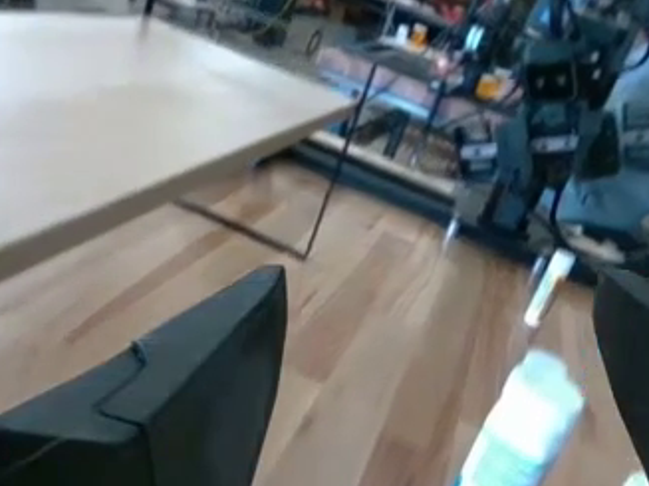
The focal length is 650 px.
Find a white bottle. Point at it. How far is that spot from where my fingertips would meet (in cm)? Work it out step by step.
Where the fingertips would meet: at (454, 300), depth ≈ 11.0 cm
White bottle: at (530, 421), depth ≈ 32.2 cm
Ahead = object depth - fingertip depth = 32.2 - 11.0 = 21.2 cm
Right of the fingertips ≈ 5.8 cm
Down from the fingertips ≈ 9.8 cm
Total distance = sqrt(ahead^2 + right^2 + down^2) = sqrt(21.2^2 + 5.8^2 + 9.8^2) = 24.1 cm
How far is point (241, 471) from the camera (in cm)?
8.3
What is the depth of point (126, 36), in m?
0.435
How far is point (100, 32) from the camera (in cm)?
42.4
